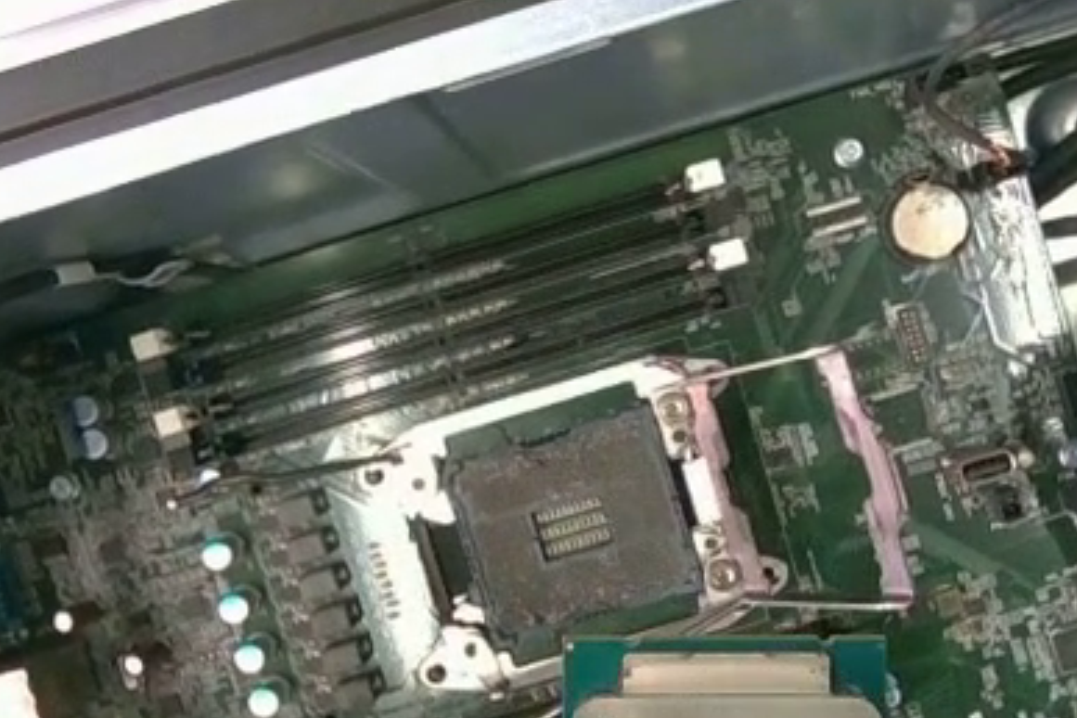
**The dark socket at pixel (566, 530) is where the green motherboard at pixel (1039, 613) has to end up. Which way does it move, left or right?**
left

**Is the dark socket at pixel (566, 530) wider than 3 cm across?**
yes

